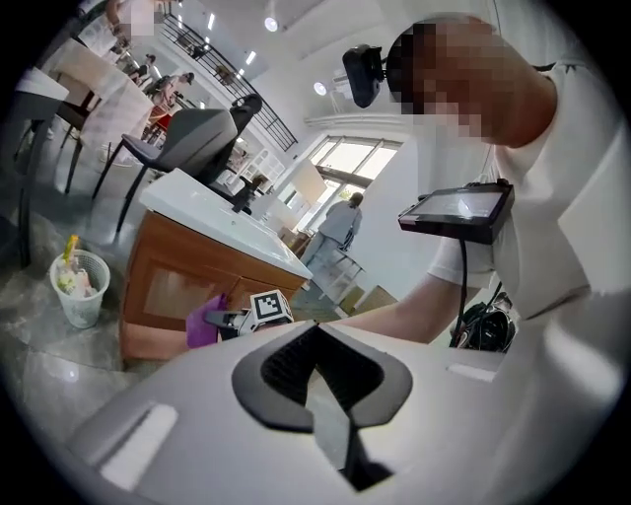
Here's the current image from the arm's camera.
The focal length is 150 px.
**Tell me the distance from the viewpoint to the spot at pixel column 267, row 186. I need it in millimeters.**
Approximately 5060 mm.

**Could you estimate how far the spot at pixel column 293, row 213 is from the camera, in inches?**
It's about 148.6 in away.

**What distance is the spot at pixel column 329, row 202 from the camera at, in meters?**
About 4.264 m.

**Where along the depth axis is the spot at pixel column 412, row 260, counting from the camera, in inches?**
It's roughly 94.0 in from the lens.

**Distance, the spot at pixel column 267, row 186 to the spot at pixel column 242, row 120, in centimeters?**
I'd say 471.7 cm.

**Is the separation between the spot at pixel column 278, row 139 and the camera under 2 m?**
No.

